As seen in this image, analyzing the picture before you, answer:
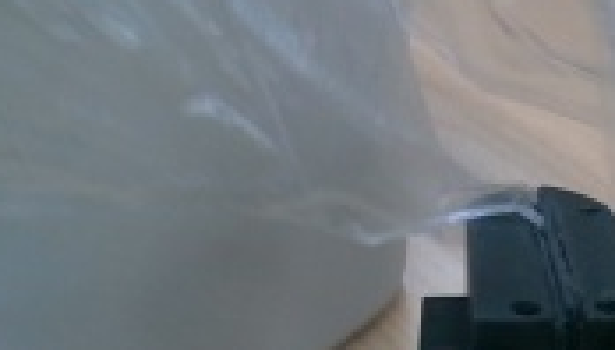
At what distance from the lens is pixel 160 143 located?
150 millimetres

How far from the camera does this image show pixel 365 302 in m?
0.217

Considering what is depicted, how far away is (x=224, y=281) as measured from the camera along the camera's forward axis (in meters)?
0.179

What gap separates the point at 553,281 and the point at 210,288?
0.105m

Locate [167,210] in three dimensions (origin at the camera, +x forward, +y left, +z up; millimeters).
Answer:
(159, 26, -7)

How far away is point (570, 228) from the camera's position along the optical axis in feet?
0.324

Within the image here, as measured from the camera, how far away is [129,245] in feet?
0.522

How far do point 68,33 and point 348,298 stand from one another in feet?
0.355

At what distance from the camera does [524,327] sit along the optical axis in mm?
76

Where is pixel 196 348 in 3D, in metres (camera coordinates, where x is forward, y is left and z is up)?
(0.187, 0.025, -0.040)

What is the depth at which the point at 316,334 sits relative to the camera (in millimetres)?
211

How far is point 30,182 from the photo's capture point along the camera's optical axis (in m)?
0.141

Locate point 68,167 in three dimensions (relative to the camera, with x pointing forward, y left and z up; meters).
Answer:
(0.143, 0.039, 0.001)

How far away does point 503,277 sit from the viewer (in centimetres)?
8.6
